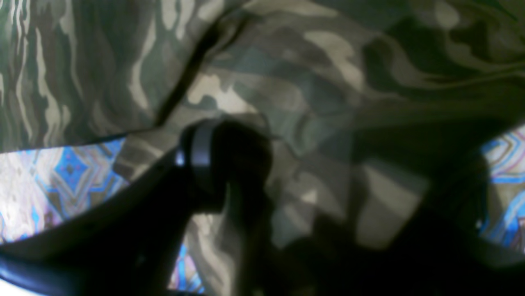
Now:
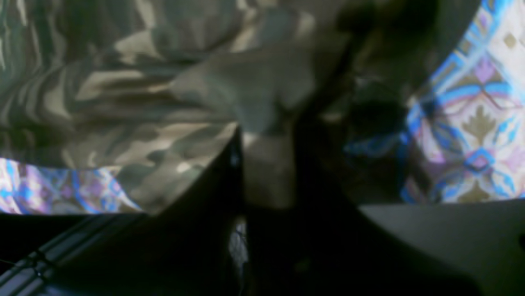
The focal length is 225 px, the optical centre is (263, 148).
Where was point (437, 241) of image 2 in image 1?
out of view
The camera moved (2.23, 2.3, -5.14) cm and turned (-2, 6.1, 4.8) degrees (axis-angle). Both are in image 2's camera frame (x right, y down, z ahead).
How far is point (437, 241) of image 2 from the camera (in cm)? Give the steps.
Same point in image 1: out of view, so can't triangulate
Estimated depth ~ 14.3 cm
